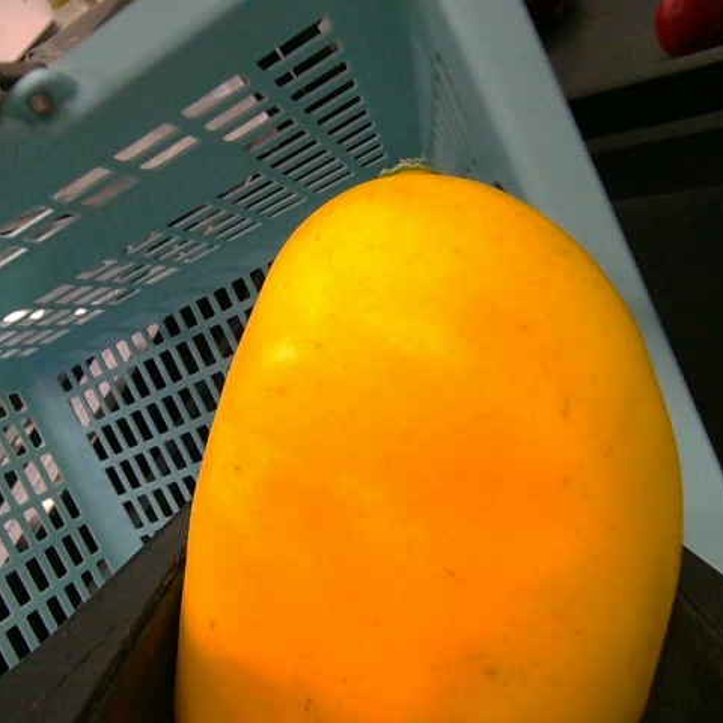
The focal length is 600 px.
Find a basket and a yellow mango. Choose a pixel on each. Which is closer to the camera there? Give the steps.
Basket: at (65, 256), depth ≈ 23.8 cm
Yellow mango: at (436, 538), depth ≈ 6.1 cm
Compare the depths: 6.1 < 23.8
Closer to the camera: yellow mango
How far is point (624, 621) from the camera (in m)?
0.063
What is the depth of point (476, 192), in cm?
7.5
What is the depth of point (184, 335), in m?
0.374
